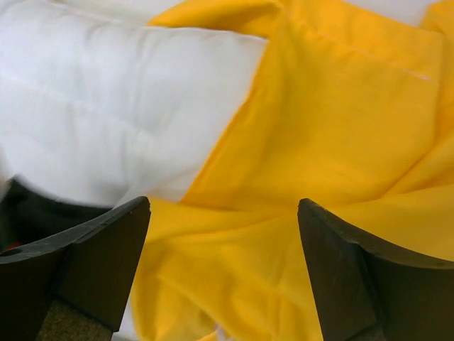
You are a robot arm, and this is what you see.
**Question:** How far does the TCP still need to travel forward to reach the level of the pillow located at (106, 92)? A rough figure will do. Reply in plain English.
**Answer:** Along where the gripper points, the separation between its tips and the pillow located at (106, 92) is 176 mm.

**Question:** left or right for the pillow located at (106, 92)
Reply in plain English.
**Answer:** In the photo, the pillow located at (106, 92) is found to the left of the gripper.

**Question:** From the fingertips, how far forward (along the gripper axis) is the pillowcase located at (333, 135)? A rough figure will do. Reply in plain English.
**Answer:** The forward offset of the pillowcase located at (333, 135) from the gripper's fingertips along the gripper's pointing direction is 123 mm.

**Question:** distance left right from fingers to the pillowcase located at (333, 135)? A rough figure will do. Reply in plain English.
**Answer:** Seen from the wrist camera, the pillowcase located at (333, 135) is offset from the fingertips by 105 mm right.

